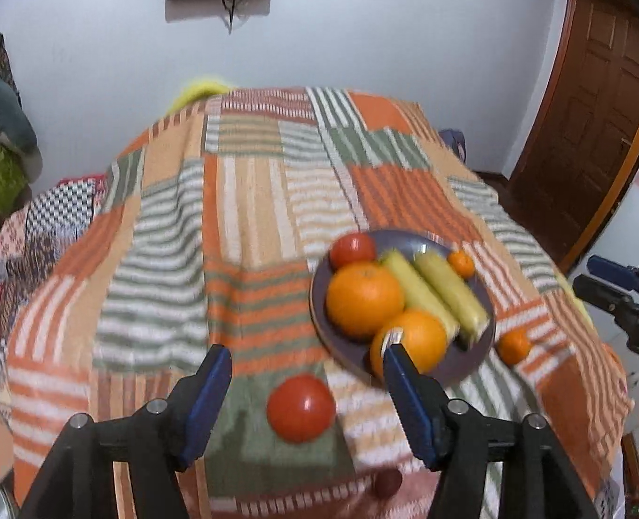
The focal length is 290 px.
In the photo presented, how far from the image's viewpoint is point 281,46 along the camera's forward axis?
96.8 cm

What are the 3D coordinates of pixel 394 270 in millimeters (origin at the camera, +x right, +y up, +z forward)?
(72, -10, 271)

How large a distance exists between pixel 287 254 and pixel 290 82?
111.7 centimetres

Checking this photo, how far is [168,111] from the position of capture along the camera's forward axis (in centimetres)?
100.3

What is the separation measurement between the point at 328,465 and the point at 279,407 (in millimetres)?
61

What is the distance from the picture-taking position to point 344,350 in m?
0.23

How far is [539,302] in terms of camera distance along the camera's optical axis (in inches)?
11.77

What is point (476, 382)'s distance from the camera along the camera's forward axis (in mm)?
218

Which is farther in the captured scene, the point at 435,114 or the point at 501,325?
the point at 435,114

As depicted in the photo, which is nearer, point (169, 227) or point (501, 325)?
point (501, 325)

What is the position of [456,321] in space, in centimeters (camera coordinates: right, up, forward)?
(12.7, -5.6, 24.2)

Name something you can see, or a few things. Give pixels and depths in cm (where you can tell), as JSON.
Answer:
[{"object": "loose tomato", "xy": [301, 407], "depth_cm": 17.1}, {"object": "loose mandarin", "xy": [514, 345], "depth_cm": 22.6}, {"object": "dark purple plate", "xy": [463, 366], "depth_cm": 22.5}, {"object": "wooden door", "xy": [590, 112]}]

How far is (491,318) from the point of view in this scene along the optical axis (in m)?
0.26

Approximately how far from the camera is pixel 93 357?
0.18m

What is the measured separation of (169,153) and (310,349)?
0.36 meters

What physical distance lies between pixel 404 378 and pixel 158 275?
0.28 meters

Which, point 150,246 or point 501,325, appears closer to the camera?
point 501,325

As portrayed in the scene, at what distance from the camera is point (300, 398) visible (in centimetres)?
17.5
